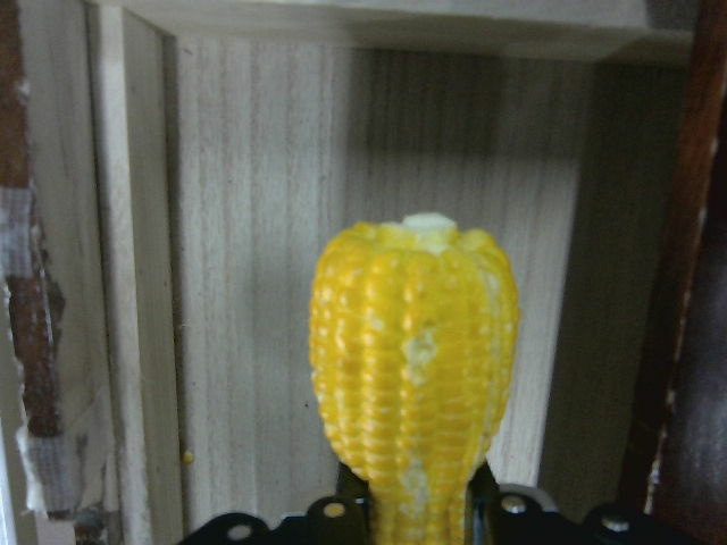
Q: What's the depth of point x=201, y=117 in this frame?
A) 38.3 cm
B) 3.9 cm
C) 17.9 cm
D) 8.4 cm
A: C
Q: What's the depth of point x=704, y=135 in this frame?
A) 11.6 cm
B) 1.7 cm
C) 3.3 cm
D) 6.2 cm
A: A
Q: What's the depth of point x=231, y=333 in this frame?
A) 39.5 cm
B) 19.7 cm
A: B
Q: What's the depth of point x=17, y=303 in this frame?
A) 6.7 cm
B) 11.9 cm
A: B
